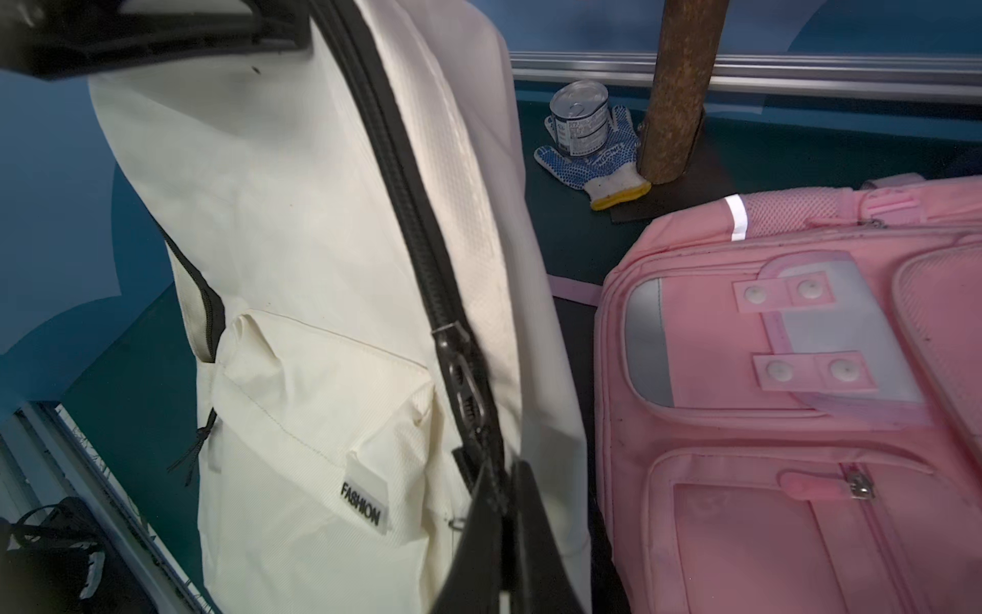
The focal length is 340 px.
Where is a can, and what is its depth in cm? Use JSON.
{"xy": [578, 105], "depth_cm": 48.0}
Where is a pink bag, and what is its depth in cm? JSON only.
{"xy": [789, 323], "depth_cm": 25.8}
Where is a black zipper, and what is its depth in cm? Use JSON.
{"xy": [410, 205], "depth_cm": 9.0}
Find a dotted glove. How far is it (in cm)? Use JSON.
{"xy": [601, 173], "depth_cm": 47.3}
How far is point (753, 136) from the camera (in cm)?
46.5
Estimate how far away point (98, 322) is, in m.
0.53
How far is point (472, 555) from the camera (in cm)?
6.6
